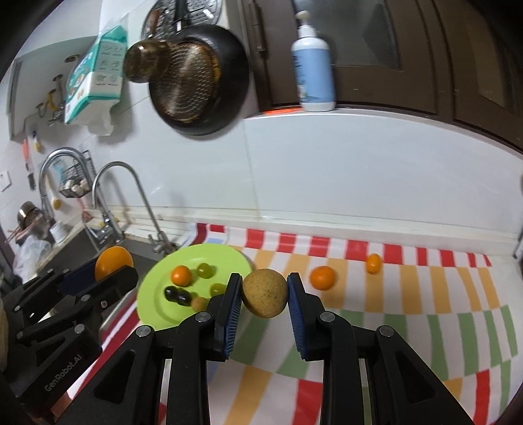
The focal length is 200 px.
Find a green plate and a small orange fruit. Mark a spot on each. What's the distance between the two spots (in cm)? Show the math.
Green plate: at (157, 312), depth ~ 28.5 cm
Small orange fruit: at (322, 278), depth ~ 29.0 cm
Difference in the image plane ~ 27.9 cm
Depth difference = 29.0 - 28.5 = 0.5 cm
Total distance = sqrt(difference in the image plane**2 + depth difference**2) = sqrt(27.9**2 + 0.5**2) = 27.9 cm
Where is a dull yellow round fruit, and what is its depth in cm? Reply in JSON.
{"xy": [264, 288], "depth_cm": 10.8}
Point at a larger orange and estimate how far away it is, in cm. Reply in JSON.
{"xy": [115, 257], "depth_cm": 12.4}
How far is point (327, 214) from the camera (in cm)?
37.4
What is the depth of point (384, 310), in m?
0.245
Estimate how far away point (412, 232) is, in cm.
31.3
